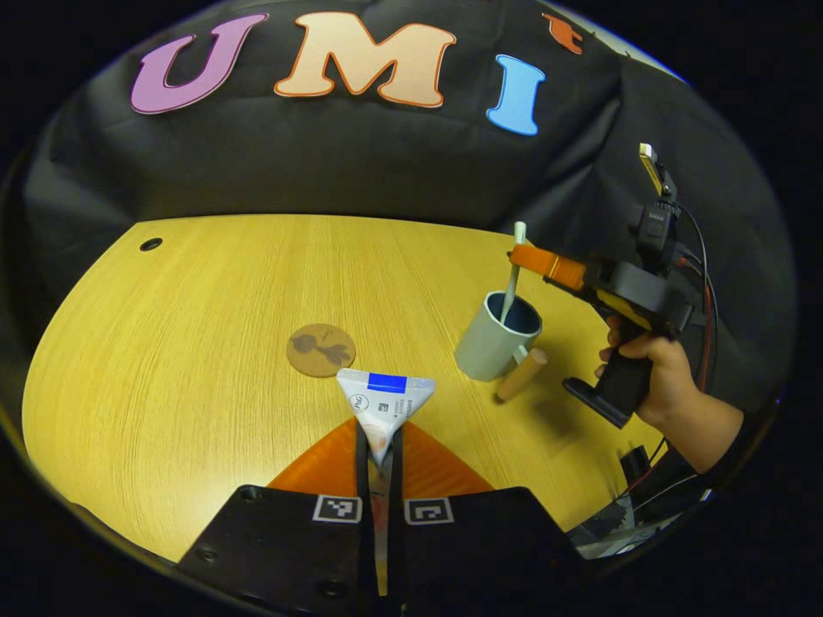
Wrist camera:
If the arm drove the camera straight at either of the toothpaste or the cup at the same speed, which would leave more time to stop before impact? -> The cup
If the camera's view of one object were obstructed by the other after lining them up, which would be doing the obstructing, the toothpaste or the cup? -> The toothpaste
